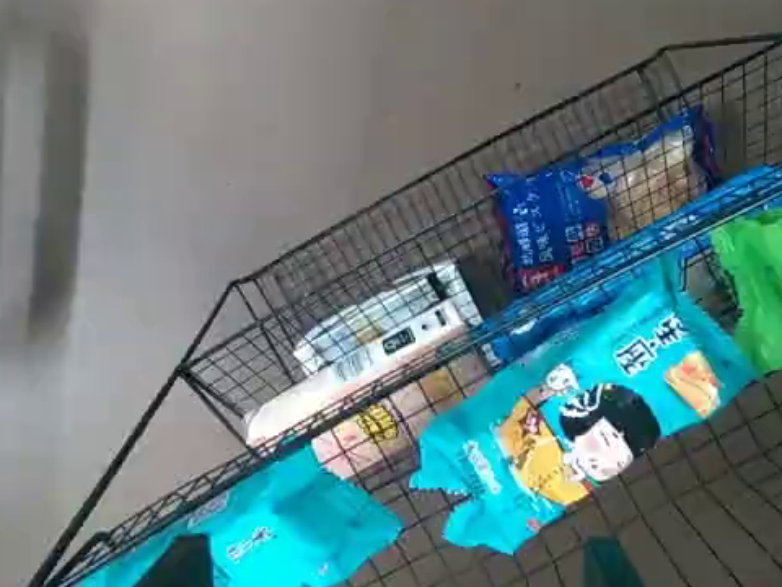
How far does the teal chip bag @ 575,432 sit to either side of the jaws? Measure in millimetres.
About 53 millimetres right, I think.

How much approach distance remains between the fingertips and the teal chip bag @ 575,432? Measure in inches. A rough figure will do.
Roughly 2 inches ahead of the tips.

